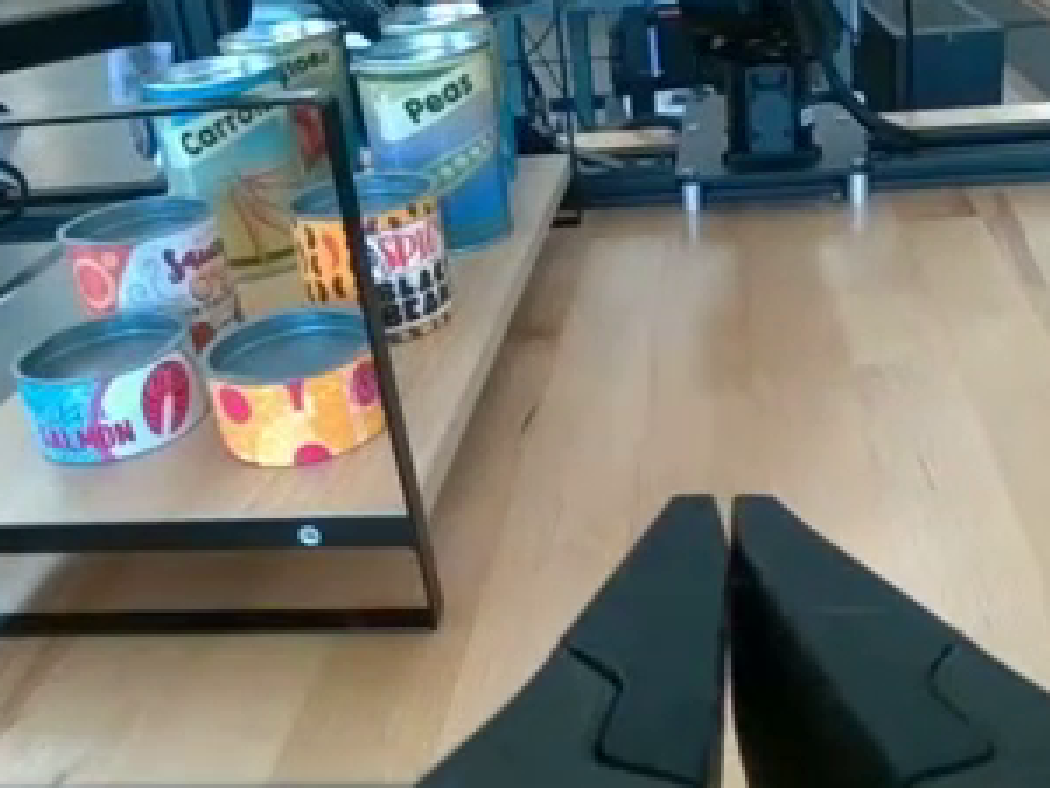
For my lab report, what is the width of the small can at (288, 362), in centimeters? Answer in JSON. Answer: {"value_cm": 5.7}
